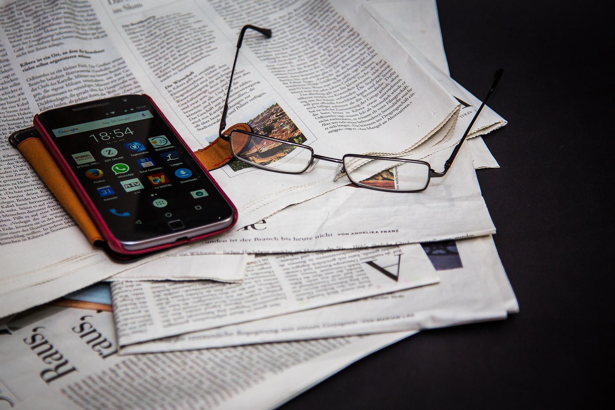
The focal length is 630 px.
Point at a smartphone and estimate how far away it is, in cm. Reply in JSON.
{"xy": [135, 174], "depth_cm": 38.4}
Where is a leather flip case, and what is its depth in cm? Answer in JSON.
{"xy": [69, 195], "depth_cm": 37.5}
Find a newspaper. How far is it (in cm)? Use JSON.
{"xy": [382, 313], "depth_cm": 34.0}
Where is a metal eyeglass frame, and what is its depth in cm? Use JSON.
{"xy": [336, 159], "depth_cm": 40.6}
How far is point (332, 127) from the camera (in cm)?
43.6
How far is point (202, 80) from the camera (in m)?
0.465
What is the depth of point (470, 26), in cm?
55.6
